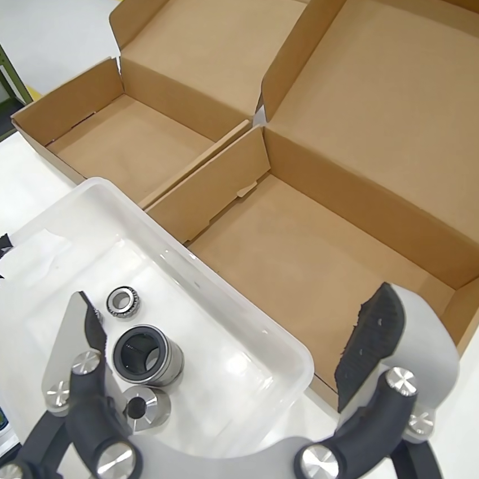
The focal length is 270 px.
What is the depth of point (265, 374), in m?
0.284
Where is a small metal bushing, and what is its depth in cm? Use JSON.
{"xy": [145, 357], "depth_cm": 26.7}
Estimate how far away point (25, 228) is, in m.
0.267
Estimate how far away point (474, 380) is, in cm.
25.8
